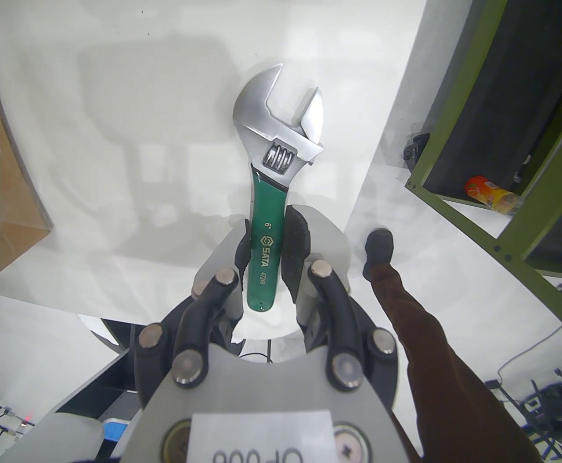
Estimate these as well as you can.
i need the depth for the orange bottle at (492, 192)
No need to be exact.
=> 53 centimetres
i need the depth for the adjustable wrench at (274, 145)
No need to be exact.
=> 9 centimetres
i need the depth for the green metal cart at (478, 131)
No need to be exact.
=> 51 centimetres
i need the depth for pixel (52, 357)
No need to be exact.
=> 144 centimetres
